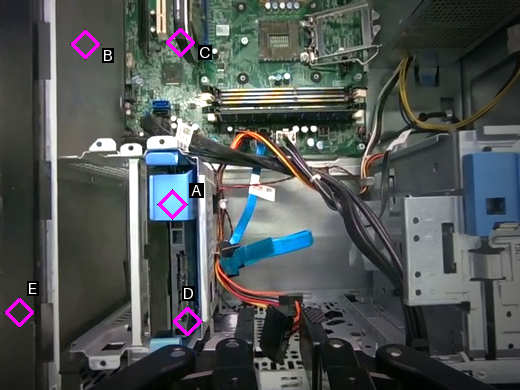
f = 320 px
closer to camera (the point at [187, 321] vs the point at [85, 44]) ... the point at [187, 321]
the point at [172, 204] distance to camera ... 18.4 cm
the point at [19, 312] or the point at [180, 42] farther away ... the point at [180, 42]
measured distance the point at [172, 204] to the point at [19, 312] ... 9.5 cm
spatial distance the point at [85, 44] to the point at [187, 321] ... 20.1 cm
